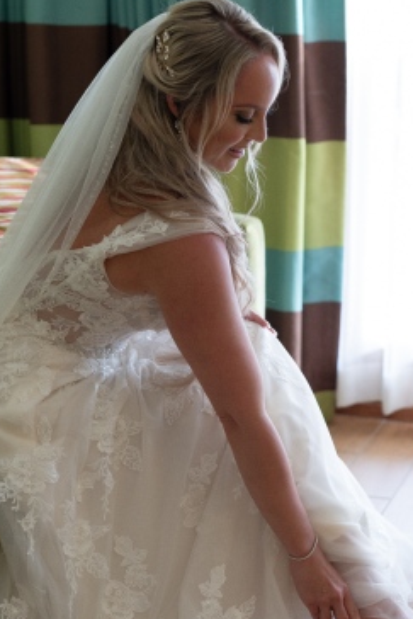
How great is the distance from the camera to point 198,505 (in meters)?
2.03

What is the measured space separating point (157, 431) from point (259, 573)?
11.6 inches

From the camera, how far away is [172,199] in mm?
2003

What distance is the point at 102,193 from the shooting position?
6.89 ft

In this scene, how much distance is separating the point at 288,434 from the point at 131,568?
35 cm

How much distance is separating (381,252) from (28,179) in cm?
112

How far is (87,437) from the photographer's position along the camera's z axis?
203 centimetres

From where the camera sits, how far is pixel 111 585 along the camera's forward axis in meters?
1.97

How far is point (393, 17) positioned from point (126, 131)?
1520 mm

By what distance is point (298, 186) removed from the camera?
3379mm

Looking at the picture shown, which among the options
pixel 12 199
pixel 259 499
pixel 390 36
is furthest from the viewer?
pixel 390 36

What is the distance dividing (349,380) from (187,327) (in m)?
1.76

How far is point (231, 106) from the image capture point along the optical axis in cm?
204

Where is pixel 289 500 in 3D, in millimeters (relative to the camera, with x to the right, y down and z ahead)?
(133, 305, 1939)

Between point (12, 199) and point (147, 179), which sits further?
point (12, 199)

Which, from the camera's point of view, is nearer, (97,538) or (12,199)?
(97,538)

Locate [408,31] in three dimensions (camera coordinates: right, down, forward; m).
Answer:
(0.56, -0.77, 3.36)

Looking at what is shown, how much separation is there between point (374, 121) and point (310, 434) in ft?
5.11

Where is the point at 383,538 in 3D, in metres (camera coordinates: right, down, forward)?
(0.33, 0.42, 2.25)

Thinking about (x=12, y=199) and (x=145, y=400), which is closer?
(x=145, y=400)

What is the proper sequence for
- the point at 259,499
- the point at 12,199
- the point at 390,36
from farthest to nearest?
the point at 390,36, the point at 12,199, the point at 259,499

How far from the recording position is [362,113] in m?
3.46

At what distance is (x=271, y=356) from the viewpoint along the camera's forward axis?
2205 mm
